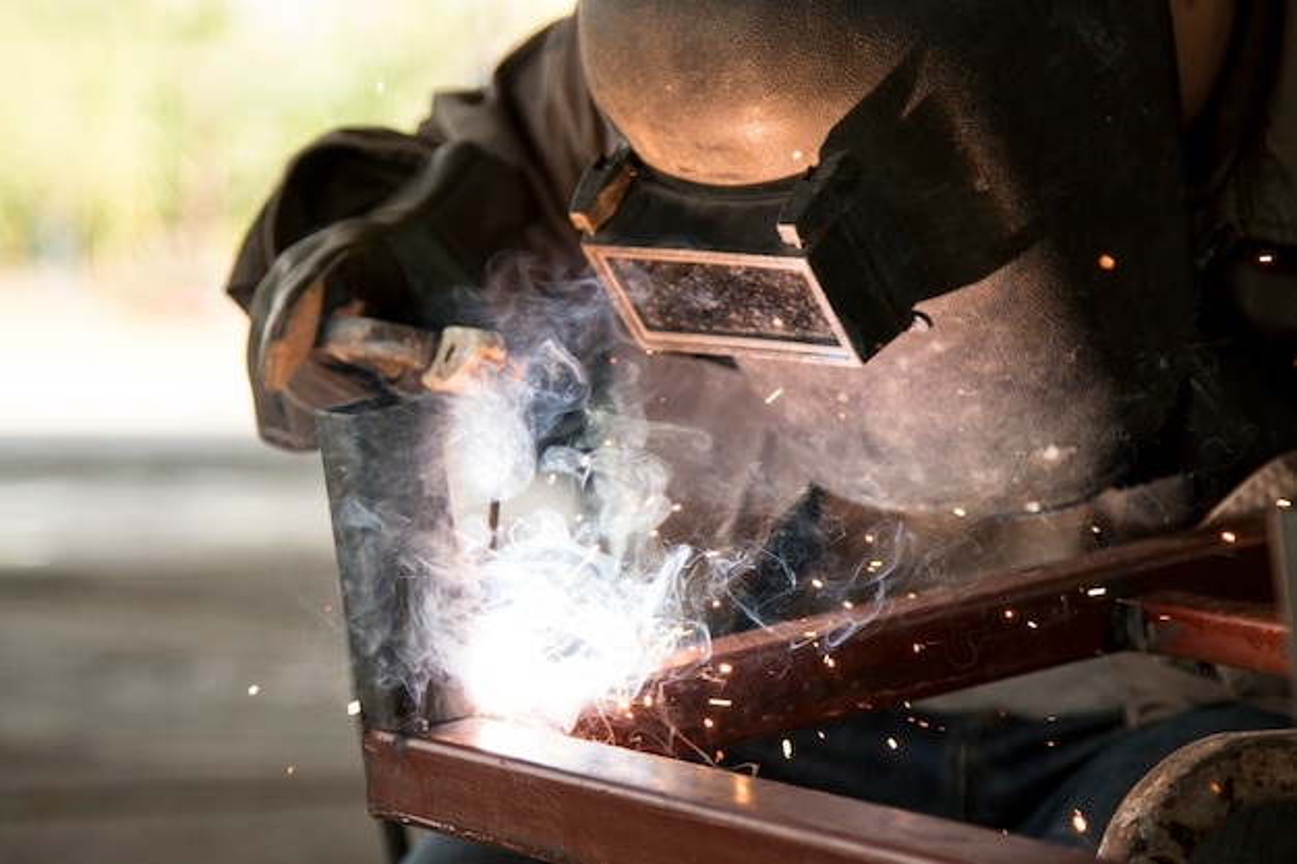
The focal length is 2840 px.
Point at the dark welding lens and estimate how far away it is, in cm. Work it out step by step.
Position in the image: (724, 303)
Edge pixels: (601, 274), (846, 334)
Size in the image = sqrt((846 - 601)**2 + (334 - 274)**2) = 252 px
Real size ~ 10.8 cm
Depth = focal length * real size / size in the image = 2840 * 10.8 / 252 = 121.7 cm
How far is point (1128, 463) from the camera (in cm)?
130.8
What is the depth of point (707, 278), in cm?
121.3
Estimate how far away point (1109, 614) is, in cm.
127.6
